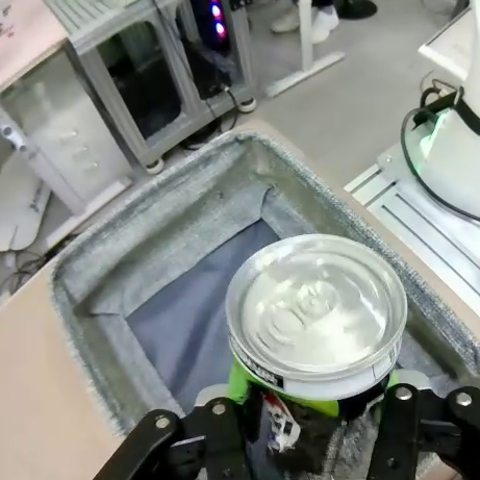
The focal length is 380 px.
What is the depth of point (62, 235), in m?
1.400
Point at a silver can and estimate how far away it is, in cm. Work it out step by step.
Location: (318, 304)
Opposite edges: (227, 317), (406, 317)
Size in pixels = 406 - 227 = 179 px
Physical size: about 5.4 cm
Depth = focal length * physical size / size in pixels = 380 * 5.4 / 179 = 11.5 cm
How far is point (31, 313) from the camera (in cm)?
33.0
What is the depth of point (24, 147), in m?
1.003
